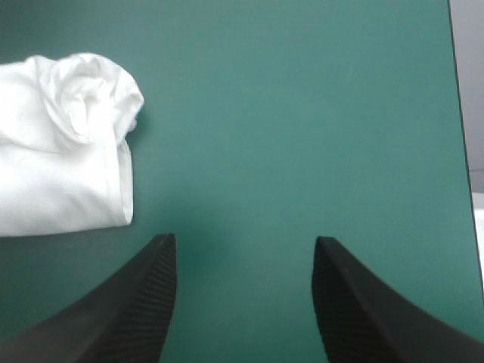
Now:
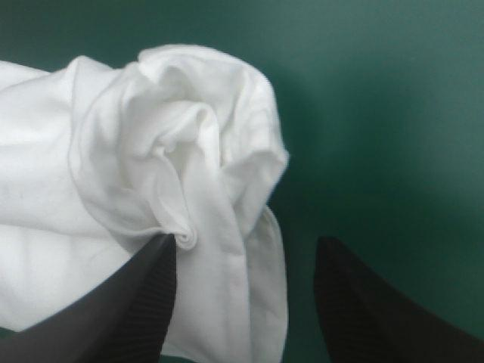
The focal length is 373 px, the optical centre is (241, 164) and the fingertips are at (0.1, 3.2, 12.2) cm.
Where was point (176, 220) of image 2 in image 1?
[83, 129]
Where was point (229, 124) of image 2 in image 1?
[113, 91]
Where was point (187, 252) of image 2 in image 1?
[85, 148]
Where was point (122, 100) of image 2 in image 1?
[73, 65]
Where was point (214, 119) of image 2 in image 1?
[107, 86]
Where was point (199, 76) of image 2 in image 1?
[105, 65]
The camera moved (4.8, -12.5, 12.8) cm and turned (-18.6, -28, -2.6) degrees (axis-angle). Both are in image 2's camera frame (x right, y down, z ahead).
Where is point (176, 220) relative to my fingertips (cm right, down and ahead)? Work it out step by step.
Same point in image 1: (83, 129)
Lens distortion: small
With the camera's turn undone = (83, 129) rotated by (18.6, 28, 2.6) degrees = (275, 1)
Parallax in y = 1 - 220 = -219 px
Pixels from centre = 1 - 164 = -163 px
Depth = (focal length * move down - pixels from centre * move ahead) / parallax = (373 * (-12.5) - (-163) * 12.8) / (-219) = (-4662.5 - (-2086.4)) / (-219) = -2576.1 / (-219) = 11.8 cm
Right of the camera = (x - centre x) * depth / focal length = (176 - 241) * 11.8 / 373 = -2.1 cm
Down from the camera = (y - centre y) * depth / focal length = (220 - 164) * 11.8 / 373 = 1.8 cm
From the fingertips = (right, down, depth) - fingertips = (-2.1, 1.8, 11.8) - (0.1, 3.2, 12.2) = (-2.2, -1.4, -0.4) cm
Between the fingers? maybe
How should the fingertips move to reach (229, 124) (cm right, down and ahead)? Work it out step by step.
Same point in image 1: (113, 91)
Lens distortion: small
With the camera's turn undone = (113, 91) rotated by (18.6, 28, 2.6) degrees = (305, -46)
Parallax in y = -46 - 124 = -170 px
Pixels from centre = -46 - 164 = -210 px
Depth = (focal length * move down - pixels from centre * move ahead) / parallax = (373 * (-12.5) - (-210) * 12.8) / (-170) = (-4662.5 - (-2688)) / (-170) = -1974.5 / (-170) = 11.6 cm
Right of the camera = (x - centre x) * depth / focal length = (229 - 241) * 11.6 / 373 = -0.4 cm
Down from the camera = (y - centre y) * depth / focal length = (124 - 164) * 11.6 / 373 = -1.2 cm
From the fingertips = (right, down, depth) - fingertips = (-0.4, -1.2, 11.6) - (0.1, 3.2, 12.2) = (-0.5, -4.4, -0.6) cm
Between the fingers? no
